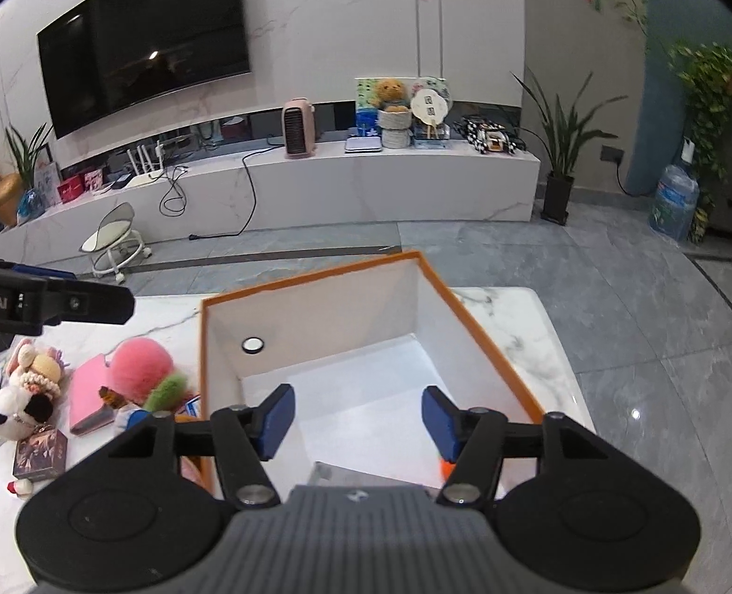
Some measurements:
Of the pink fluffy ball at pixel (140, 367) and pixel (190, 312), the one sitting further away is pixel (190, 312).
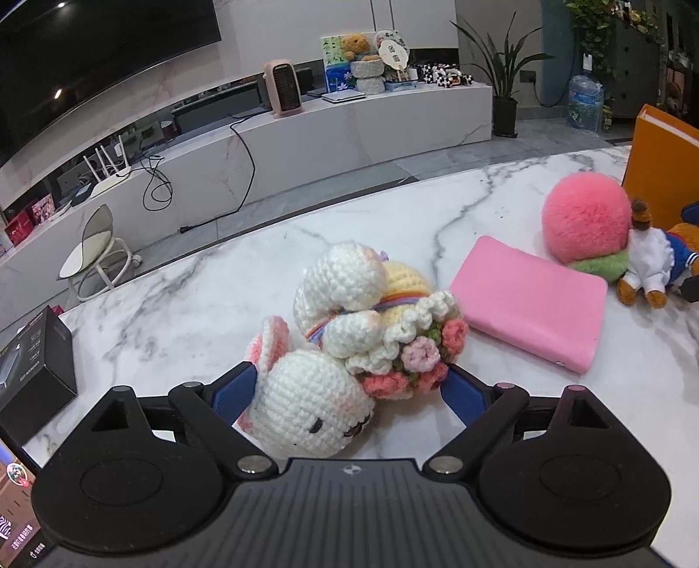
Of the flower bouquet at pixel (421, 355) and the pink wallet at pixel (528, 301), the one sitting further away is the pink wallet.
